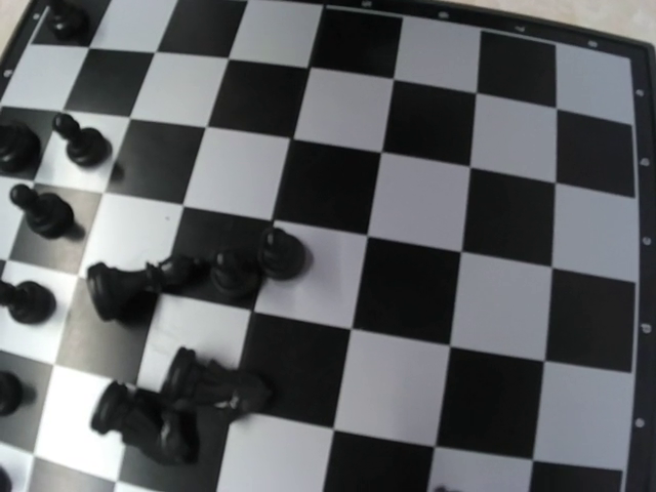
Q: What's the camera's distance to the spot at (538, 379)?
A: Roughly 15.7 centimetres from the viewpoint.
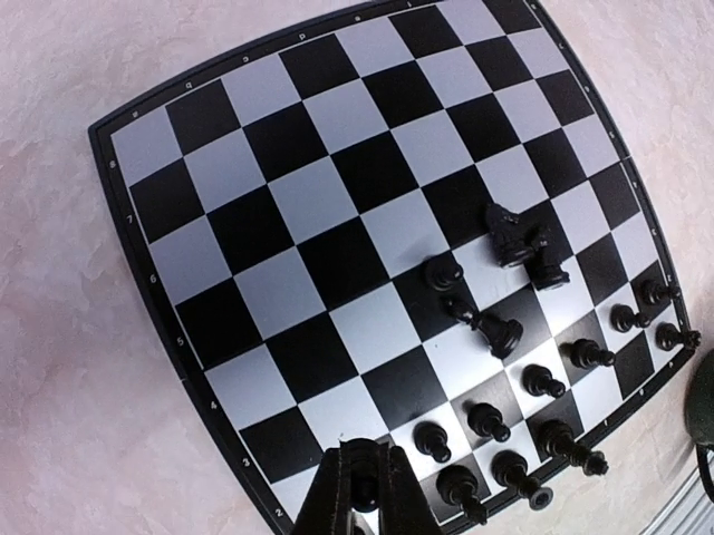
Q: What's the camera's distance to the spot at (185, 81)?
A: Roughly 17.3 centimetres from the viewpoint.
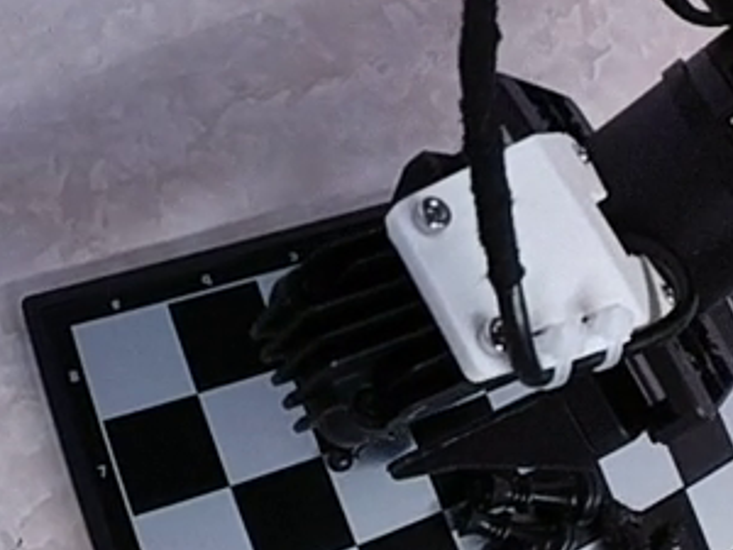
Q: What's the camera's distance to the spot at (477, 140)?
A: Roughly 14.1 centimetres from the viewpoint.
